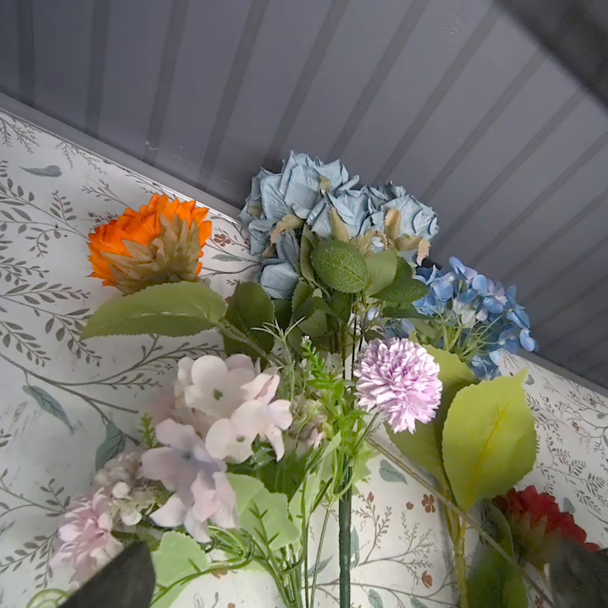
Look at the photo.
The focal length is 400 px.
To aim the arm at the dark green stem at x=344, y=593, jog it 0 cm left and 17 cm down.
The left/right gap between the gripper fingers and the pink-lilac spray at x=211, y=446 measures 6 cm left.
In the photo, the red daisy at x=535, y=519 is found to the right of the gripper.
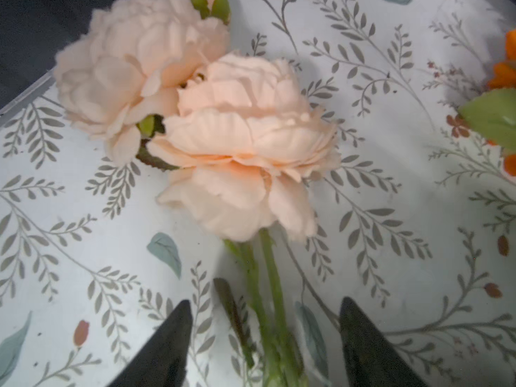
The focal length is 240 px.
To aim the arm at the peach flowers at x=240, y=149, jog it 1 cm left and 6 cm up.
